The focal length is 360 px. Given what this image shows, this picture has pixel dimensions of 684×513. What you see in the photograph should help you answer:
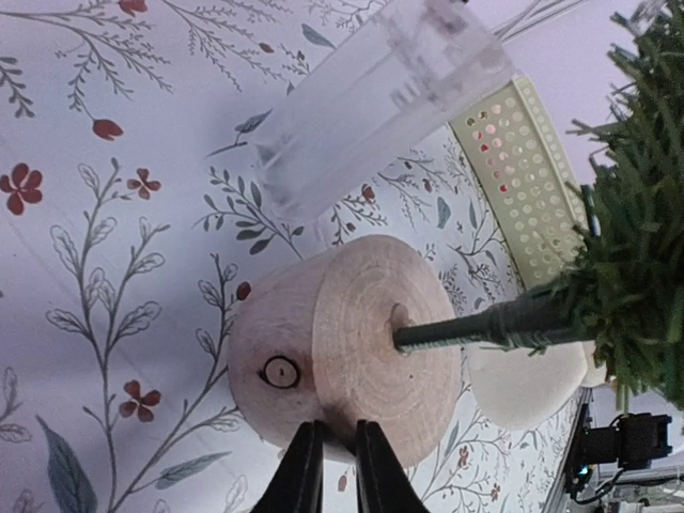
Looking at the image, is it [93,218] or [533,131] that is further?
[533,131]

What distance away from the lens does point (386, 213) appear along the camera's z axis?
0.219 meters

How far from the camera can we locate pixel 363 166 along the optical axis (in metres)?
0.131

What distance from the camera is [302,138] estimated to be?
5.47 inches

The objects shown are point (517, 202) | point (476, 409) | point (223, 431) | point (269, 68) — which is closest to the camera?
point (223, 431)

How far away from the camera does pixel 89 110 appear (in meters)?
0.107

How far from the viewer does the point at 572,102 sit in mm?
578

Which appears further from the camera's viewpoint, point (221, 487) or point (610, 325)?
point (221, 487)

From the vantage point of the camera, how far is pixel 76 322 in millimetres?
91

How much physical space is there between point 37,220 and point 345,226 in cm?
14.2

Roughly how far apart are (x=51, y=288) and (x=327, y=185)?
4.17 inches

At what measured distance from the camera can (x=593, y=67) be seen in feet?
1.746

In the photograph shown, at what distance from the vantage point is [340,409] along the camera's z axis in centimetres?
9.3

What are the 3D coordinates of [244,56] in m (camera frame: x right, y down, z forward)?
(-0.050, -0.104, 0.170)

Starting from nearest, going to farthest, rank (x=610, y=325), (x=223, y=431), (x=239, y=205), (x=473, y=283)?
(x=610, y=325) < (x=223, y=431) < (x=239, y=205) < (x=473, y=283)

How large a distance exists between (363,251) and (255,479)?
0.094 meters

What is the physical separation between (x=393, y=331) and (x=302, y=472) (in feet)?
0.199

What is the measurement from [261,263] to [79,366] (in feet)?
0.266

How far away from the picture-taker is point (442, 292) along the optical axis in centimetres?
14.6

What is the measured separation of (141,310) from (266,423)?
0.056 meters

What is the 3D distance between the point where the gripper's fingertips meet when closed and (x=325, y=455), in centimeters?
2.2

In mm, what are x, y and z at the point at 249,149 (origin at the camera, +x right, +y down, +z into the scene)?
(-40, -46, 158)

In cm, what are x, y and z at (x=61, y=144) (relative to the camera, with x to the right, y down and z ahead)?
(-9.6, -3.7, 9.8)

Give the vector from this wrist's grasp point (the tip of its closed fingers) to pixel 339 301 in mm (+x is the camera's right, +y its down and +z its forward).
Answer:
(0, -37, 10)

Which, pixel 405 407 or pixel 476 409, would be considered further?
pixel 476 409

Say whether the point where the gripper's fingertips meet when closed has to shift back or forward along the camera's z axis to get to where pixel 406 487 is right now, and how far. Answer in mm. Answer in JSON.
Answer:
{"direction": "back", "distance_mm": 32}

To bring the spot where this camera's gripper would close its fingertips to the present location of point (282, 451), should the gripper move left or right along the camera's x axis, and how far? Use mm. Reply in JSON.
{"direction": "left", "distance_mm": 22}
